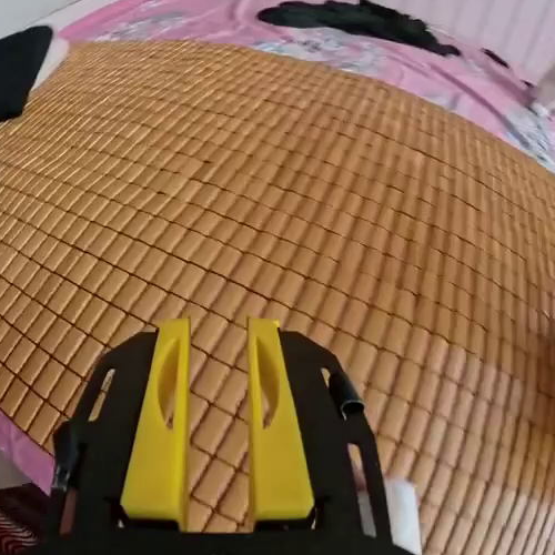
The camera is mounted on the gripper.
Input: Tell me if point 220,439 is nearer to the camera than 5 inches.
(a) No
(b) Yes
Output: a
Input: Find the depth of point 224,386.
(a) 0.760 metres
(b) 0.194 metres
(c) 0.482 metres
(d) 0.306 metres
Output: d
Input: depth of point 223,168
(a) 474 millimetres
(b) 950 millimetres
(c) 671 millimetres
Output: a
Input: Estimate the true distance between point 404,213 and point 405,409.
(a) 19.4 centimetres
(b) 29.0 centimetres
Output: b
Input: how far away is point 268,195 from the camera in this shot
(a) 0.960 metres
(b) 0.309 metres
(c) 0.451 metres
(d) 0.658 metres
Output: c
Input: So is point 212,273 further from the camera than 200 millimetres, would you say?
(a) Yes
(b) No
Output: a
